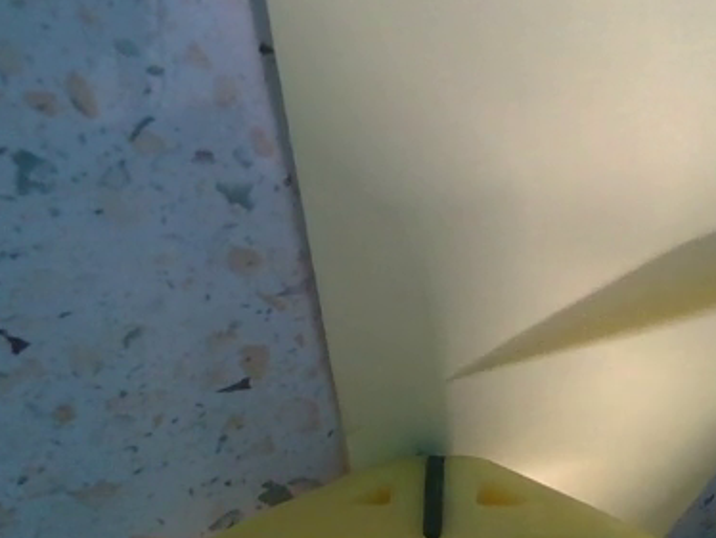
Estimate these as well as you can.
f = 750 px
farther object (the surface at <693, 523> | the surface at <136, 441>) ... surface at <693, 523>
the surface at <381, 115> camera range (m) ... 0.07
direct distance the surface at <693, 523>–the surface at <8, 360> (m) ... 0.11
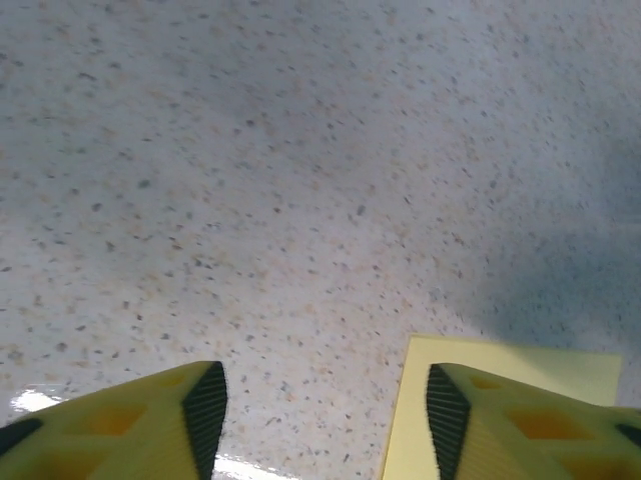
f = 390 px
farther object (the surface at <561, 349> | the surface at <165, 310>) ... surface at <561, 349>
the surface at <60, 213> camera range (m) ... 0.14
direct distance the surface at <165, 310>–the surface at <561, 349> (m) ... 0.24
